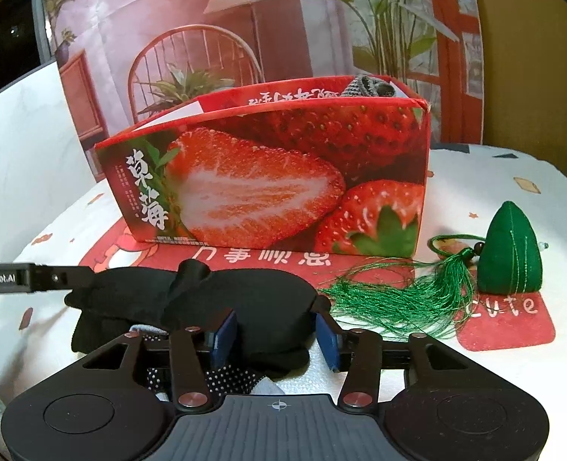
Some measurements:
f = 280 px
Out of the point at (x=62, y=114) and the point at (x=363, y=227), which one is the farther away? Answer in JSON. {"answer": "point at (x=62, y=114)"}
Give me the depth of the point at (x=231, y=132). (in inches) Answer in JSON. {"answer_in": 7.8}
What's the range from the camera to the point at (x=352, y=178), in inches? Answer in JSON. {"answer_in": 7.8}
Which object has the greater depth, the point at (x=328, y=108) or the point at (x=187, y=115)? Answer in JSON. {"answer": "point at (x=187, y=115)"}
